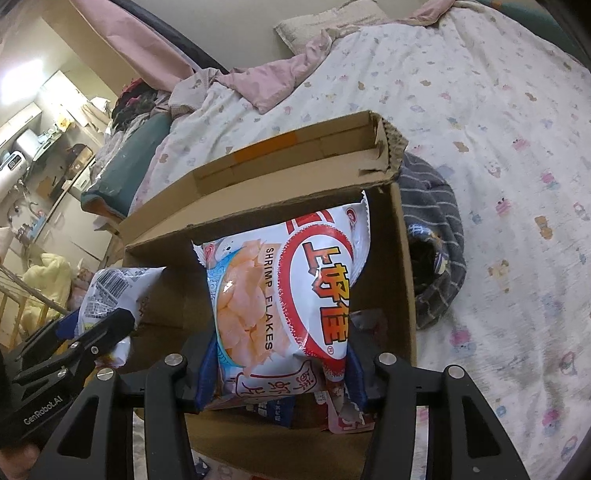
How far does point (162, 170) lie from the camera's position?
46.7 centimetres

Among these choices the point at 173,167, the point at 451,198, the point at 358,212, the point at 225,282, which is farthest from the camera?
the point at 173,167

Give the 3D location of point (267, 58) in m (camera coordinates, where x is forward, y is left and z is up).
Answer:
(1.142, 0.145, 1.085)

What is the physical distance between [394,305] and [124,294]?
0.702ft

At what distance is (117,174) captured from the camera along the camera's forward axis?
0.443 metres

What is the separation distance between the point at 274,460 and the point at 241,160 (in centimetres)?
35.3

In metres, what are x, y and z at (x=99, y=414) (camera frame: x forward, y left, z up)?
(0.038, 0.055, -0.049)

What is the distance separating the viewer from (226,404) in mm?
88

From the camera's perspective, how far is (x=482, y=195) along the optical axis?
0.684ft

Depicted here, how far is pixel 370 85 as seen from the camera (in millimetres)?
423

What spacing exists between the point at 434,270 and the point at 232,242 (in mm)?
144

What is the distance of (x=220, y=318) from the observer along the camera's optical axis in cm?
9.2

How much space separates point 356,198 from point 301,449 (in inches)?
7.18

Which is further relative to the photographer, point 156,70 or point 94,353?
point 156,70

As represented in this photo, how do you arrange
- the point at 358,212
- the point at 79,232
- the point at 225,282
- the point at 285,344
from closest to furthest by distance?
the point at 285,344
the point at 225,282
the point at 358,212
the point at 79,232

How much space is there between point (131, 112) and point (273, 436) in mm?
1013

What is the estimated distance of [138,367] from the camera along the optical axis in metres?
0.207

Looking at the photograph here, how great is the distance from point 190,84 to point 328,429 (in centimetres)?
98.1

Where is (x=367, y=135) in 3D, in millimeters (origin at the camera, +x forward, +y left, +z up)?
(273, -90, 130)

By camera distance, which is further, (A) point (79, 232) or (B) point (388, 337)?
(A) point (79, 232)

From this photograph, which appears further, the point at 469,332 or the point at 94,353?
the point at 469,332

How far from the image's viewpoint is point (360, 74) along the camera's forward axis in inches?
17.93

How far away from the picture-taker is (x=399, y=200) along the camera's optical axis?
0.126m
